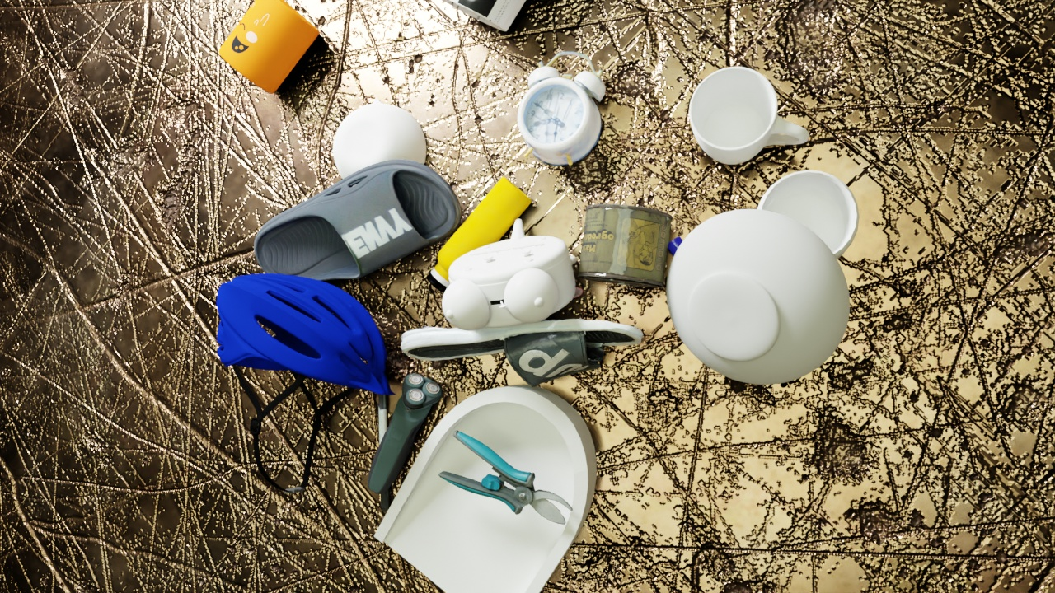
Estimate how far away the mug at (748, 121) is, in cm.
75.2
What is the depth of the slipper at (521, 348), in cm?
79.4
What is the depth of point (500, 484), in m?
0.785
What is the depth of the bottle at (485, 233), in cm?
84.9
